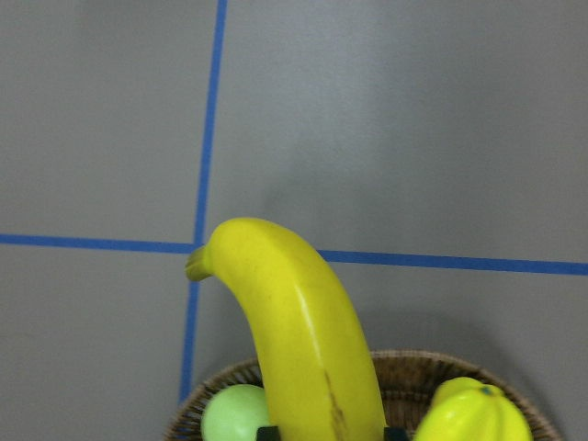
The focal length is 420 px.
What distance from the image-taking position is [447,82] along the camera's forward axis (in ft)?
1.299

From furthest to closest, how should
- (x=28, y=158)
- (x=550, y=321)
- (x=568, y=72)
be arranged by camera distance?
(x=28, y=158) > (x=568, y=72) > (x=550, y=321)

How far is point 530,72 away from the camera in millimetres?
387

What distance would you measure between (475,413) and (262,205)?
0.237 meters

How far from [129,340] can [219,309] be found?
8.9cm

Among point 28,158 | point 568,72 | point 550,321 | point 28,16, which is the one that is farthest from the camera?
point 28,16

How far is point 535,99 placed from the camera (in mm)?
382

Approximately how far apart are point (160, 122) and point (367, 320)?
0.914ft

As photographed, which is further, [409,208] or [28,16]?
[28,16]

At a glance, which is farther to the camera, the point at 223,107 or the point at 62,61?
the point at 62,61

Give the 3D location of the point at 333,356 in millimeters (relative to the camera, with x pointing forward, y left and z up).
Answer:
(146, -14, -48)

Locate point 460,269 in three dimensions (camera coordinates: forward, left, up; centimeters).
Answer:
(36.3, -14.3, -4.3)

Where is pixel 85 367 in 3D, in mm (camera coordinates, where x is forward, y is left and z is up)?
(392, 193, -137)

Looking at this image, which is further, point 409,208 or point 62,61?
point 62,61

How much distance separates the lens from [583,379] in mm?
334

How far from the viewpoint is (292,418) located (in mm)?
141

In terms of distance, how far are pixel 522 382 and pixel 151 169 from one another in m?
0.381

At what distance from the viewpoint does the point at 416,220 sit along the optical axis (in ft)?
1.234

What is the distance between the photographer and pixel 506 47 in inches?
15.53

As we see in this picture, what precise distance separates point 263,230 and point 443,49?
308 millimetres

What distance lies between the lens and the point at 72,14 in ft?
1.533

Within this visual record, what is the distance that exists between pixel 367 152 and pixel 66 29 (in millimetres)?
357

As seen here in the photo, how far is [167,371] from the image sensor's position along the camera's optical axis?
0.381 metres
